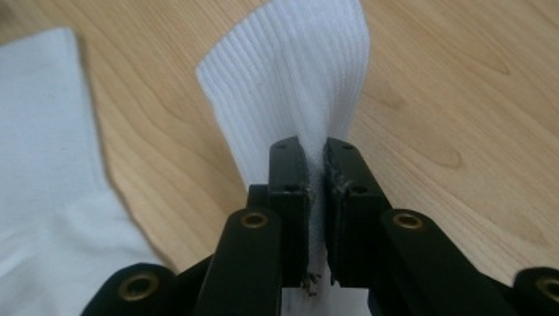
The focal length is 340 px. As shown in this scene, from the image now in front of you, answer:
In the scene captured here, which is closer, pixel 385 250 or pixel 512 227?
pixel 385 250

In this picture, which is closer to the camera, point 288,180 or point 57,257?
point 288,180

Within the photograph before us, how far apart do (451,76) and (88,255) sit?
202 millimetres

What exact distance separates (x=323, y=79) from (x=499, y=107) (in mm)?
133

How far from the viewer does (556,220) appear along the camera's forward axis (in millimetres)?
165

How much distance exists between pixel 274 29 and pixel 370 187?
2.34 inches

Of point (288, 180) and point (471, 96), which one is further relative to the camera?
point (471, 96)

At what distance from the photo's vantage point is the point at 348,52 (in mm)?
101

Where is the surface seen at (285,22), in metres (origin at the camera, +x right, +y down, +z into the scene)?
(0.002, -0.042, 0.104)

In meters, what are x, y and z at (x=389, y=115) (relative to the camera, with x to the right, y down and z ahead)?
(0.057, -0.022, 0.179)

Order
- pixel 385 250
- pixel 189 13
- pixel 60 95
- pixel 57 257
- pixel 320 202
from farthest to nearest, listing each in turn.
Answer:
pixel 189 13
pixel 60 95
pixel 57 257
pixel 320 202
pixel 385 250

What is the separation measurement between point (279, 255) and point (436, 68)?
167 millimetres

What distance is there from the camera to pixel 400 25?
7.74 inches

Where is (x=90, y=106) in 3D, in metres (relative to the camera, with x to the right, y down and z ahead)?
(-0.096, -0.026, 0.171)

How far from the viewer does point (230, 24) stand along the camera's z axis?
0.193 metres

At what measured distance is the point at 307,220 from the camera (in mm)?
78

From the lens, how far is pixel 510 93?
0.609 ft

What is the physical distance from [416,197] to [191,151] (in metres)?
0.112

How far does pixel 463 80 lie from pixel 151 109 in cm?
16.8

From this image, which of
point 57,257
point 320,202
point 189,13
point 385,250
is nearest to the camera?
point 385,250

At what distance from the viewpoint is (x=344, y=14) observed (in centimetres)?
10.0

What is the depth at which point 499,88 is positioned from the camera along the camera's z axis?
186 mm

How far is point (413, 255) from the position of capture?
0.061m
